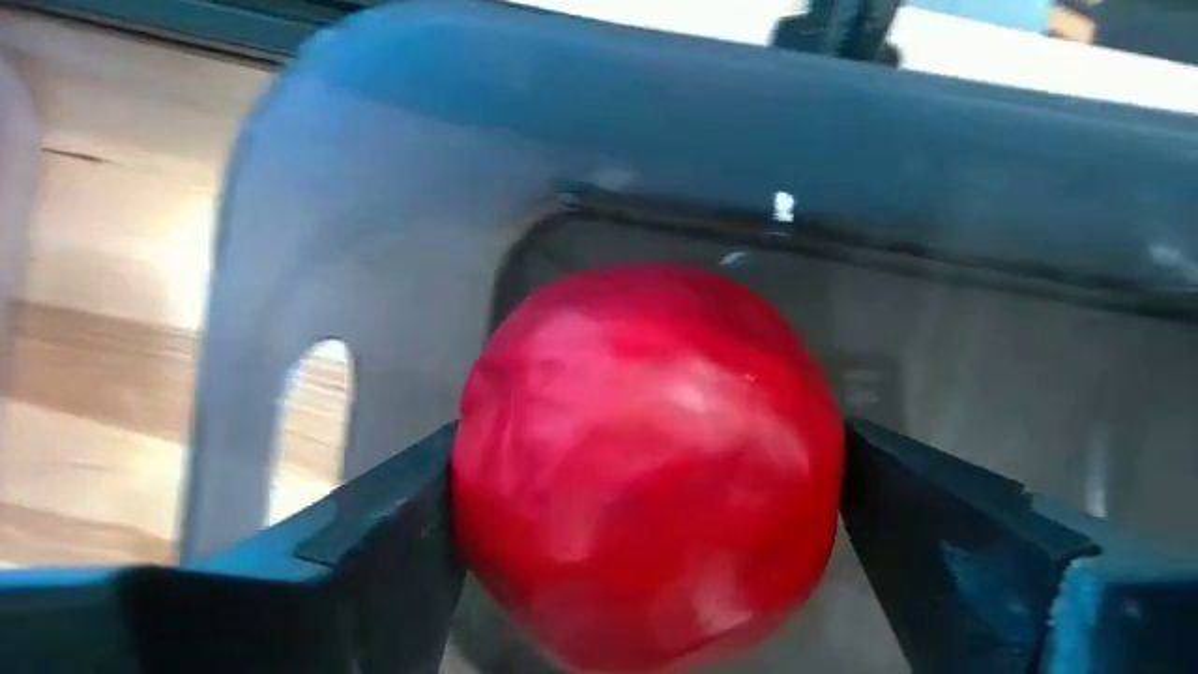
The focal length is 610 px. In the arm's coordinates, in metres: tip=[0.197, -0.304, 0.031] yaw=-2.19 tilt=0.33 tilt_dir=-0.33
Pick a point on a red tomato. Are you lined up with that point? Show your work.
Red tomato: at (650, 448)
Spot straight below the gripper: (668, 443)
Error right in the picture ~ -0.002 m
Error up in the picture ~ 0.006 m
Picture right, in the arm's axes = (cos(yaw), sin(yaw)) = (cos(-2.19), sin(-2.19)) = (-0.580, -0.814)
Picture up, in the arm's axes = (-sin(yaw), cos(yaw)) = (0.814, -0.580)
Move = error right * picture right + error up * picture up = -0.002 * (-0.580, -0.814) + 0.006 * (0.814, -0.580) = (0.006, -0.002) m
Target = tip + move = (0.197, -0.304) + (0.006, -0.002) = (0.203, -0.306) m
Distance to move = sqrt(0.006**2 + (-0.002)**2) = 0.006 m
Lined up (within 0.02 m)? 0.006 < 0.02, so yes
